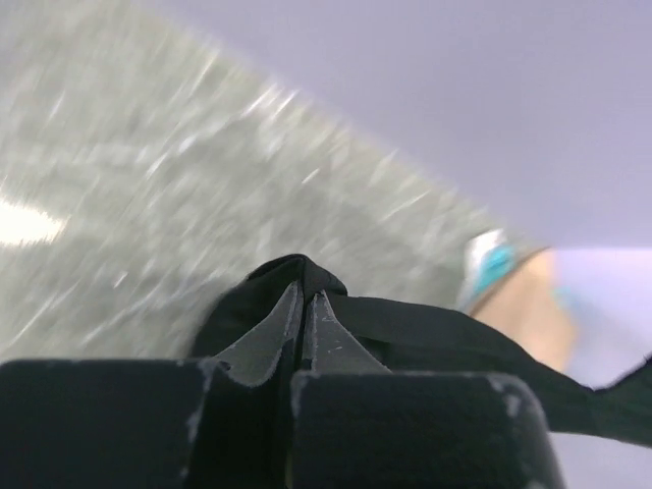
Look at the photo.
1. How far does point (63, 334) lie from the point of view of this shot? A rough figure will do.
36 centimetres
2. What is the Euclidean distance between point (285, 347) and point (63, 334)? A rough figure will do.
36 centimetres
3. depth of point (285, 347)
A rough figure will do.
9 centimetres
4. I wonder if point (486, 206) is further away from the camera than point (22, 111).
yes
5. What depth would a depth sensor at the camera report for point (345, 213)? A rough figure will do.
56 centimetres
